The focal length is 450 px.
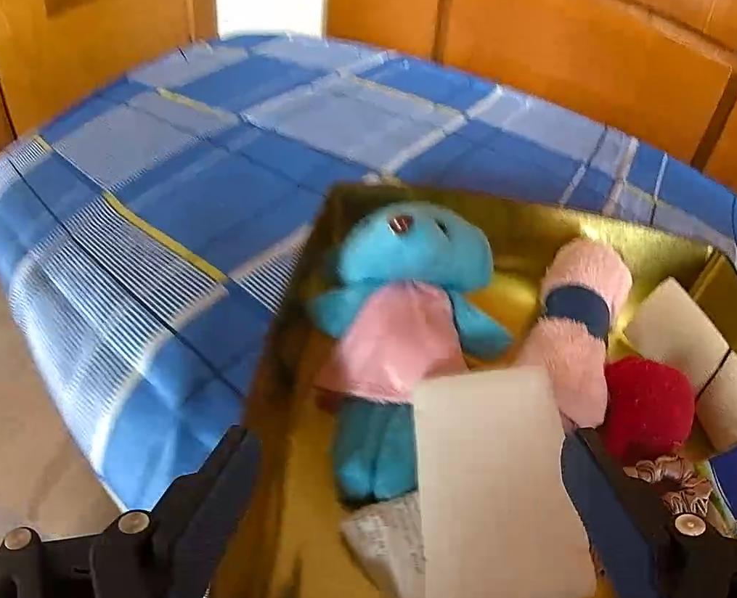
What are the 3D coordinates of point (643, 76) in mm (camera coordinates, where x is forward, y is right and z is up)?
(401, 314, 265)

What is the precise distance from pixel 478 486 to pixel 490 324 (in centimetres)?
8.8

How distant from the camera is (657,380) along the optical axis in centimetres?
17.3

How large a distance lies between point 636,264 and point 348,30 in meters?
0.61

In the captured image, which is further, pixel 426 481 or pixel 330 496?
pixel 330 496

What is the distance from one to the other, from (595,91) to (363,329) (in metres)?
0.46

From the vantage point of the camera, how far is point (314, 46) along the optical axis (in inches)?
22.63

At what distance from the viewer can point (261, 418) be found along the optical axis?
167mm

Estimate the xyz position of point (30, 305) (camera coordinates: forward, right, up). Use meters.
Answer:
(0.253, -0.245, -0.003)

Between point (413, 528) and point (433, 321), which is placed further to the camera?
point (433, 321)

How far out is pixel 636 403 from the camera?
17.1cm

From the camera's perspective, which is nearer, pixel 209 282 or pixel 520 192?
pixel 209 282

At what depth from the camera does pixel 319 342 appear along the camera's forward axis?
230 millimetres

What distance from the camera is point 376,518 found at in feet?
0.50

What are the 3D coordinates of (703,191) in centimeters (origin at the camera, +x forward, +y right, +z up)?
(36.7, 35.3, 11.9)

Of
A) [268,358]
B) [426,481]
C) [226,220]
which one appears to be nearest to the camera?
[426,481]

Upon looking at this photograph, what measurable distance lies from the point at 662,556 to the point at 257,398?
0.460 feet

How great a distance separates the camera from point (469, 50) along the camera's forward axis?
1.724ft

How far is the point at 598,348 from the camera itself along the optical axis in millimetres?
188

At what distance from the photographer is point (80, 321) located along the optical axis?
0.24 meters

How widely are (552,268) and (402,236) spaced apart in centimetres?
9.4

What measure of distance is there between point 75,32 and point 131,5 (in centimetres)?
22.8

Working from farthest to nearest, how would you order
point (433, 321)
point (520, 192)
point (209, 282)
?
point (520, 192), point (209, 282), point (433, 321)
